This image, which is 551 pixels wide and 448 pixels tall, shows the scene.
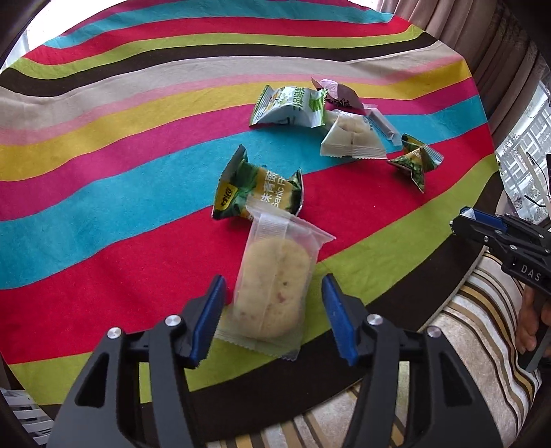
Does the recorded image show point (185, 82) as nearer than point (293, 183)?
No

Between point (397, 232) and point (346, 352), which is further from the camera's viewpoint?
point (397, 232)

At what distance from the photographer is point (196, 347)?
65 millimetres

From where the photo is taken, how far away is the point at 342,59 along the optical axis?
1.025 feet

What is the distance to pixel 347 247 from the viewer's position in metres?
0.15

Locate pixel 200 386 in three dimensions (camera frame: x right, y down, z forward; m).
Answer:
(-0.045, 0.097, 0.097)

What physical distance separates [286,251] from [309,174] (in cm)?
8.8

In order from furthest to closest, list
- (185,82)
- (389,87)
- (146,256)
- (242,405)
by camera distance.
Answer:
1. (389,87)
2. (185,82)
3. (146,256)
4. (242,405)

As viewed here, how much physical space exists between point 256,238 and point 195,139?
0.12 m

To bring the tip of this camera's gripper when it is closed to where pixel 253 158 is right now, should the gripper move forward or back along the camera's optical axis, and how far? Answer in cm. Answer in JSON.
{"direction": "forward", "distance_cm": 4.1}

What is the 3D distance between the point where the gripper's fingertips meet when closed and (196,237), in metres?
0.06

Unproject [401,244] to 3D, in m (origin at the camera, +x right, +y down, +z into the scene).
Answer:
(0.107, 0.014, 0.156)

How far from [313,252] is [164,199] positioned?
0.11 metres

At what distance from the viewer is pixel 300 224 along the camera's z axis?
11.2cm

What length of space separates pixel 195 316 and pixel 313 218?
0.11 m

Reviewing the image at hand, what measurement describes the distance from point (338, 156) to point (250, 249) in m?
0.12

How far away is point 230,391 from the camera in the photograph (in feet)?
0.32

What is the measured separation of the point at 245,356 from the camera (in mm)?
110

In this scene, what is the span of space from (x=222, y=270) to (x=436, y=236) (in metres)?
0.20

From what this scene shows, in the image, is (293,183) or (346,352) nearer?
(346,352)

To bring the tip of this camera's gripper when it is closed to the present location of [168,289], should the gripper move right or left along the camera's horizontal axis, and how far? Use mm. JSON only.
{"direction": "left", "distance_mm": 68}

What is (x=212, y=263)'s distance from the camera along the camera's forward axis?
132mm

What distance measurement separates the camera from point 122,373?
1.75 inches

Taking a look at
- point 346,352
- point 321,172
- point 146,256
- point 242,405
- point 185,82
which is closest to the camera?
point 346,352

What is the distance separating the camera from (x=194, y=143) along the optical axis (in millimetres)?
170

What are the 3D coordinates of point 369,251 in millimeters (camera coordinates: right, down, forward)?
(72, 18, 149)

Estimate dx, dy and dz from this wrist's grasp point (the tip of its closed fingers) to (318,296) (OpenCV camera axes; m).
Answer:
(0.029, 0.010, 0.001)
